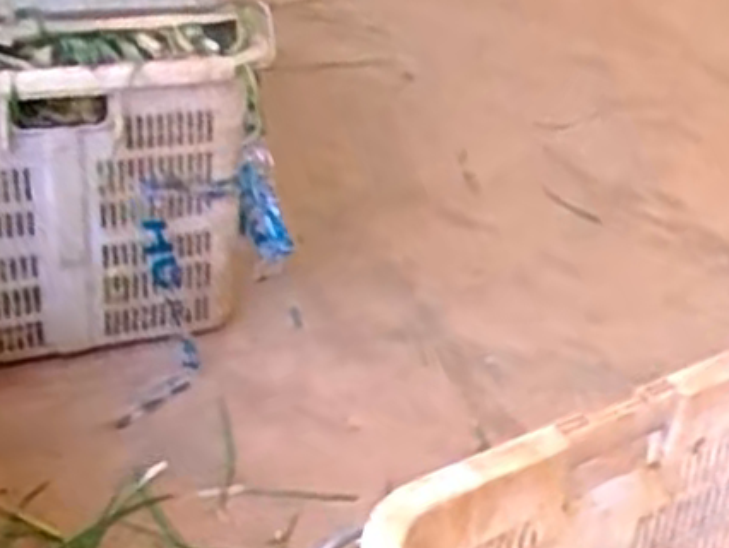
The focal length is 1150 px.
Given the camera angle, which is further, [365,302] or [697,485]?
[365,302]

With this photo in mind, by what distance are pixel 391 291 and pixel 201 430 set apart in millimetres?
430

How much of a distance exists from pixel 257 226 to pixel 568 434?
0.699m

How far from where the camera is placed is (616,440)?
0.742 meters

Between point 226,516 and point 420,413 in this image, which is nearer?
point 226,516

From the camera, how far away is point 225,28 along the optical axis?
48.27 inches

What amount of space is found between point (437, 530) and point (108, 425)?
0.695 meters

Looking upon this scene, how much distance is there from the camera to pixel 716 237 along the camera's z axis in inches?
68.83

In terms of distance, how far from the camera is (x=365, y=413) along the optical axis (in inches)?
51.37

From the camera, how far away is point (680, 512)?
0.828 meters

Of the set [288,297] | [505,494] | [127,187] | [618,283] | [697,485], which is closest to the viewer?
[505,494]

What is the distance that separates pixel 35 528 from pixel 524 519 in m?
0.585

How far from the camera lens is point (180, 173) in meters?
1.293

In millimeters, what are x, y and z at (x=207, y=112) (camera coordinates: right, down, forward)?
(-162, -166, 1231)

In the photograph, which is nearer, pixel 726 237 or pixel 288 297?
pixel 288 297

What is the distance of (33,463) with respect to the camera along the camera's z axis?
3.937 feet

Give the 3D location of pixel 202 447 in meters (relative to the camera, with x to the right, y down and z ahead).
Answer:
(-0.165, 0.178, 1.171)

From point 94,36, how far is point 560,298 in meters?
0.689

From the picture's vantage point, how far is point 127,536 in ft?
3.650

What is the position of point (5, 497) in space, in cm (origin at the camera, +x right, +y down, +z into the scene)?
(-35.1, 22.0, 112.9)

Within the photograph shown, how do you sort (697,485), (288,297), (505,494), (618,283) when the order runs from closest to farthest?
(505,494)
(697,485)
(288,297)
(618,283)

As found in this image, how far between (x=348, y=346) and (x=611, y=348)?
14.51 inches

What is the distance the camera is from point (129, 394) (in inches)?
51.77
